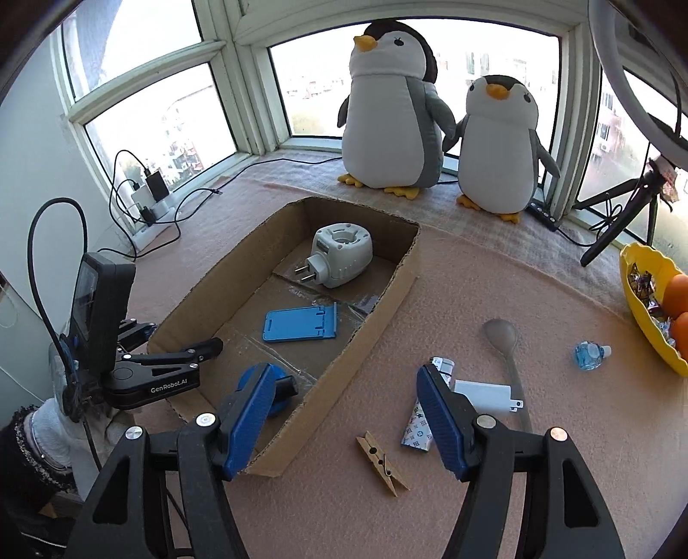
1. Can you estimate how wide the white charger seen at (342, 247) actually is?
a. 40 millimeters
b. 58 millimeters
b.
2. Judging from the image, how far is the white charger seen at (342, 247) from the grey spoon seen at (502, 334)?
a. 178 millimeters
b. 28 millimeters
c. 96 millimeters
d. 52 millimeters
a.
3. Can you tell how far the grey spoon seen at (502, 334) is from the camera?
a. 116 millimeters
b. 227 millimeters
b.
